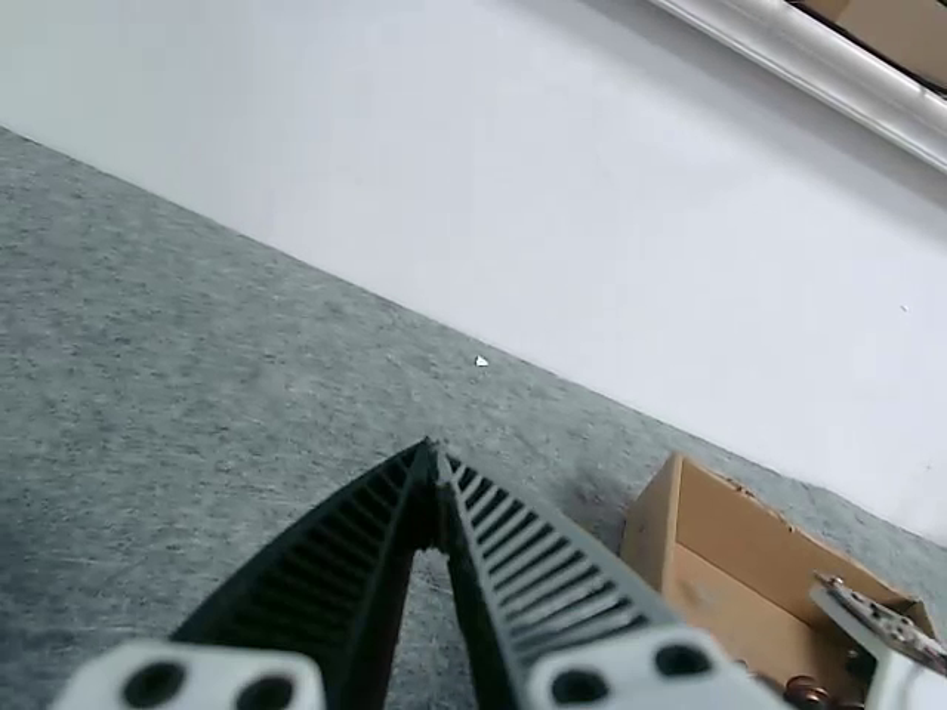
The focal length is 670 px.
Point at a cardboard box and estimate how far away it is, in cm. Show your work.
Pixel: (721, 555)
Opposite edges: (634, 504), (851, 645)
Apparent size = sqrt((851 - 634)^2 + (645 - 504)^2) = 259 px
Physical size: about 14.8 cm
Distance = focal length * physical size / apparent size = 670 * 14.8 / 259 = 38.3 cm
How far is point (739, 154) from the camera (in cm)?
42.2
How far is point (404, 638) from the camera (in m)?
0.255
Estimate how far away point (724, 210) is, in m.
0.440
